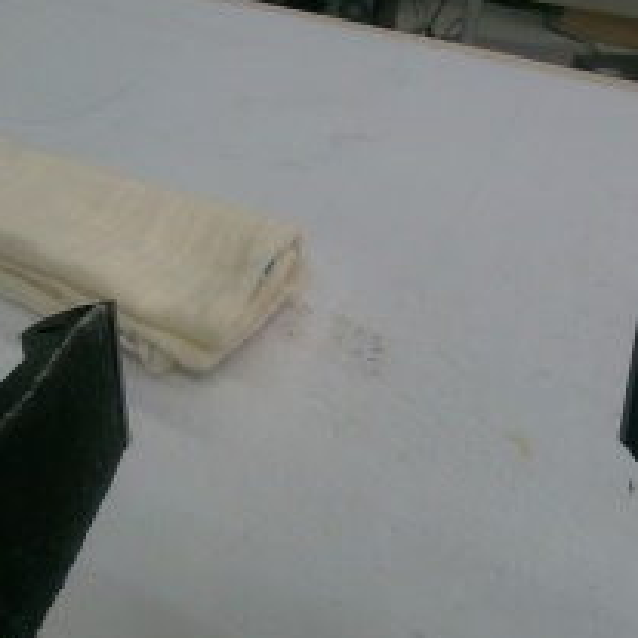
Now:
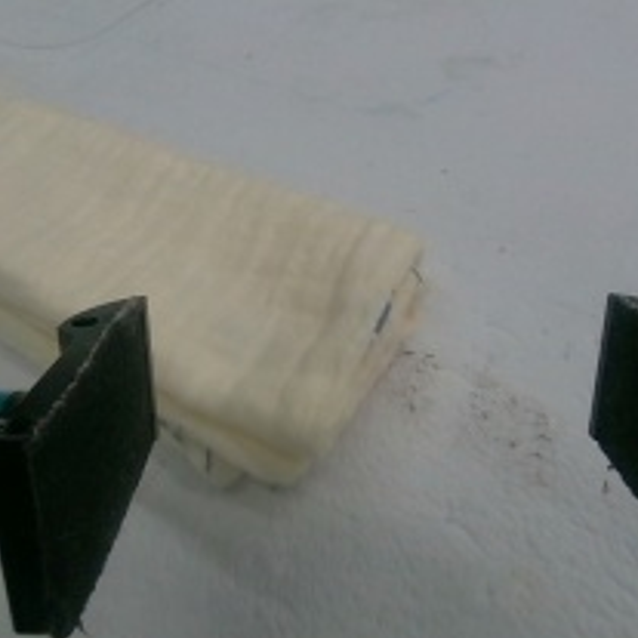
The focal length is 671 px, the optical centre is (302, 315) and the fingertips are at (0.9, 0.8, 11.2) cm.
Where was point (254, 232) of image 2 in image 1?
[190, 225]
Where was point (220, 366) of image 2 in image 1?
[163, 295]
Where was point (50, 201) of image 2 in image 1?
[52, 205]
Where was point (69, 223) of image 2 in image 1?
[66, 218]
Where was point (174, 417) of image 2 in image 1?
[129, 324]
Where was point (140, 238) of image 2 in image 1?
[114, 227]
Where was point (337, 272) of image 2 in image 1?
[242, 246]
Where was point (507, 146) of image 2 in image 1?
[369, 187]
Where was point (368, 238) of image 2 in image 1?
[263, 226]
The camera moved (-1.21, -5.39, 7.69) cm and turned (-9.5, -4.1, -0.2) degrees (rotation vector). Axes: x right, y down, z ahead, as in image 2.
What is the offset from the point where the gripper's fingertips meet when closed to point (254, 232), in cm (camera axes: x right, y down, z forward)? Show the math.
Same point in image 1: (190, 225)
Lens distortion: small
Corrected for the turn = (190, 225) rotated by (9.5, 4.1, 0.2) degrees = (236, 109)
Parallax in y = 109 - 232 = -123 px
Pixels from centre = 109 - 315 = -206 px
Depth = (focal length * move down - pixels from centre * move ahead) / parallax = (671 * (-5.39) - (-206) * 7.69) / (-123) = (-3616.69 - (-1584.14)) / (-123) = -2032.55 / (-123) = 16.5 cm
Right of the camera = (x - centre x) * depth / focal length = (254 - 302) * 16.5 / 671 = -1.2 cm
Down from the camera = (y - centre y) * depth / focal length = (232 - 315) * 16.5 / 671 = -2.0 cm
Offset = (right, down, depth) - fingertips = (-1.2, -2.0, 16.5) - (0.9, 0.8, 11.2) = (-2.1, -2.8, 5.3) cm
If I closed now, would that point be between the fingertips? no
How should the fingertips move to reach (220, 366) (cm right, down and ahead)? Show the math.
Same point in image 1: (163, 295)
Lens distortion: small
Corrected for the turn = (163, 295) rotated by (9.5, 4.1, 0.2) degrees = (211, 183)
Parallax in y = 183 - 366 = -183 px
Pixels from centre = 183 - 315 = -132 px
Depth = (focal length * move down - pixels from centre * move ahead) / parallax = (671 * (-5.39) - (-132) * 7.69) / (-183) = (-3616.69 - (-1015.08)) / (-183) = -2601.61 / (-183) = 14.2 cm
Right of the camera = (x - centre x) * depth / focal length = (220 - 302) * 14.2 / 671 = -1.7 cm
Down from the camera = (y - centre y) * depth / focal length = (366 - 315) * 14.2 / 671 = 1.1 cm
Offset = (right, down, depth) - fingertips = (-1.7, 1.1, 14.2) - (0.9, 0.8, 11.2) = (-2.6, 0.3, 3.0) cm
If I closed now, would that point be between the fingertips? no
